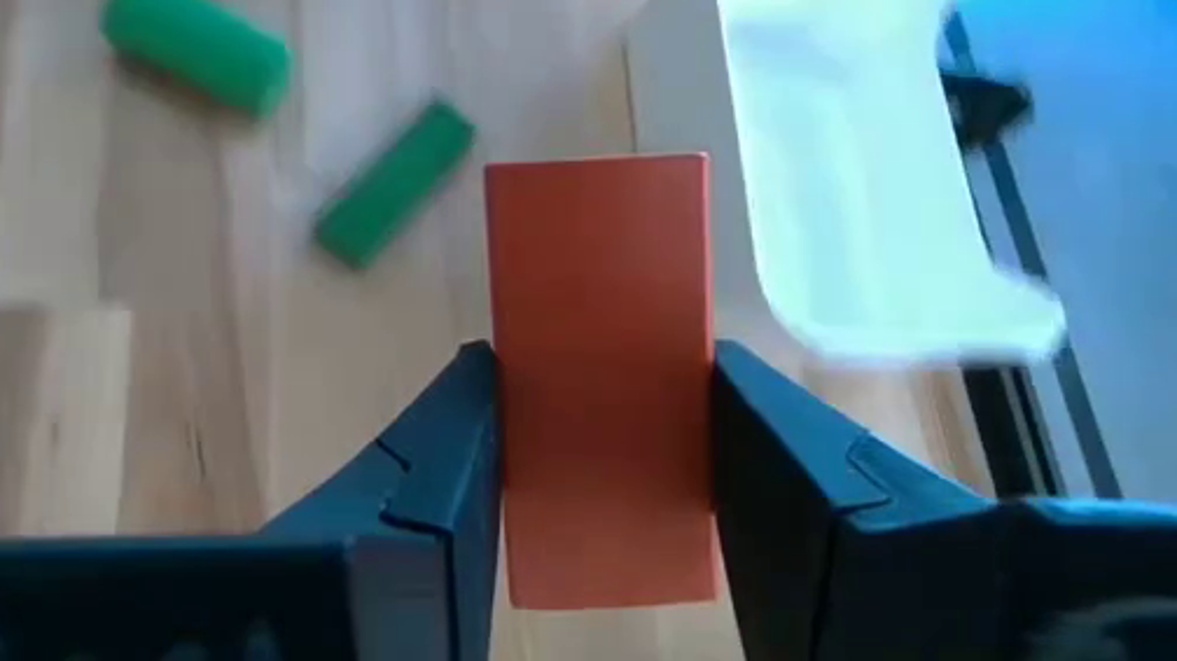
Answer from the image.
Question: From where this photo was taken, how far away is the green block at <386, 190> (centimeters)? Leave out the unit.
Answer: 28.5

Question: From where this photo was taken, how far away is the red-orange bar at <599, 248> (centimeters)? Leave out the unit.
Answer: 10.1

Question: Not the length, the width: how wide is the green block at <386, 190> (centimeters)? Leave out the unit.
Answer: 2.3

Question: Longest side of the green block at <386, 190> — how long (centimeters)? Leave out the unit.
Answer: 7.5

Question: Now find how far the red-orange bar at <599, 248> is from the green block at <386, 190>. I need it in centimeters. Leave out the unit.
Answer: 19.6

